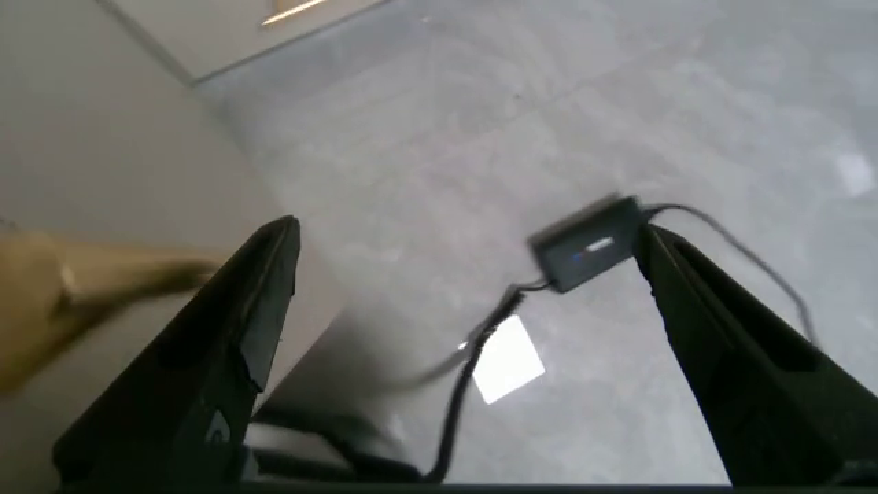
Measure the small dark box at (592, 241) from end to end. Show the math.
True size ≈ 22.7 cm
Opposite edges: (540, 268), (643, 216)
Apparent size = √((643 − 540)² + (268 − 216)²) = 115 px
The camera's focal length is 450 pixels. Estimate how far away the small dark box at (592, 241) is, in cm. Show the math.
Distance from the camera = focal length × true size ÷ apparent size = 450 × 22.7 ÷ 115 = 88.8 cm
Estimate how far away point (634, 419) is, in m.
0.877
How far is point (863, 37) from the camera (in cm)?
91.7
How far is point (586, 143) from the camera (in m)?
0.855
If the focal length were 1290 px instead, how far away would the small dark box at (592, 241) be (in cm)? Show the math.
Distance from the camera = focal length × true size ÷ apparent size = 1290 × 22.7 ÷ 115 = 254.6 cm
